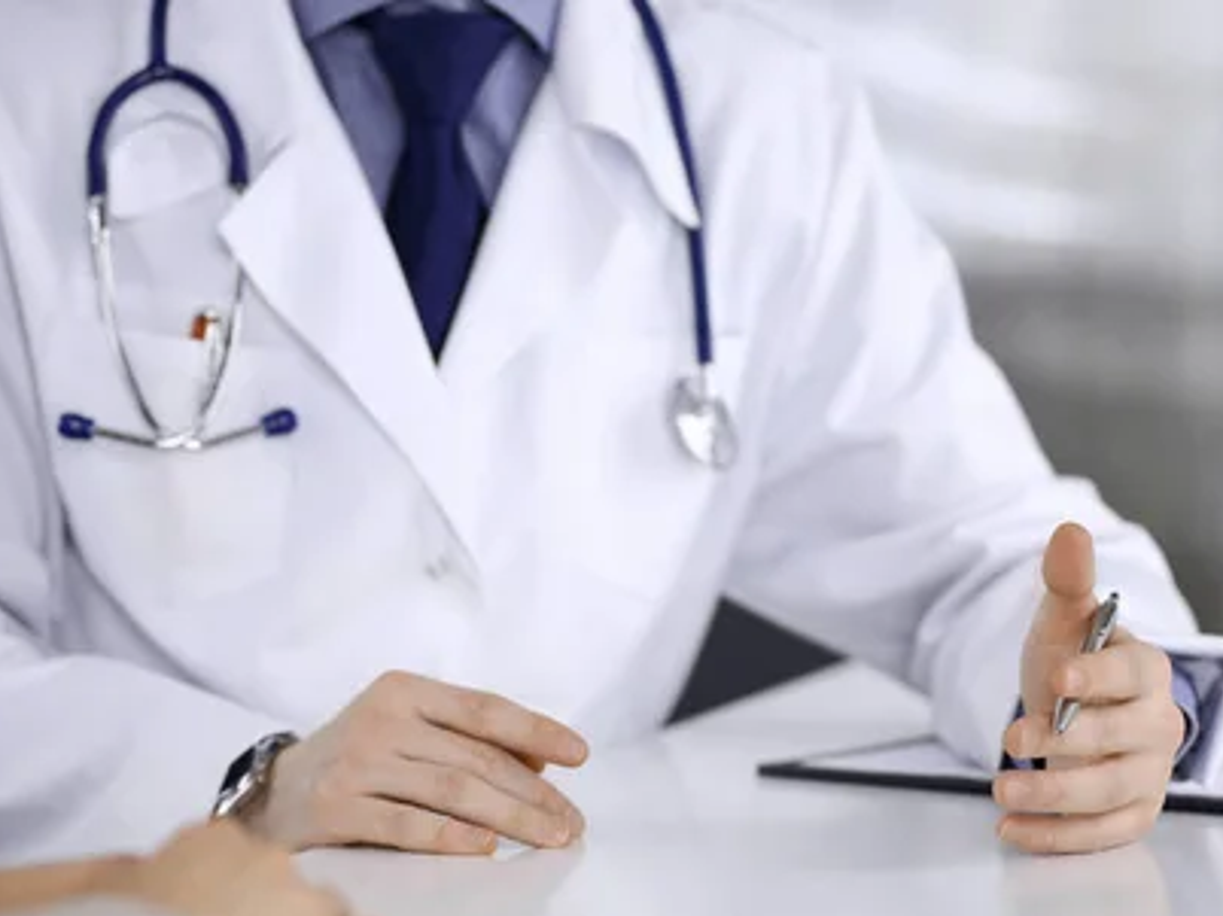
[request] Depth to the pen at (1090, 646), please.
Options: 0.61 m | 1.58 m | 2.53 m | 0.98 m
[reply] 1.58 m
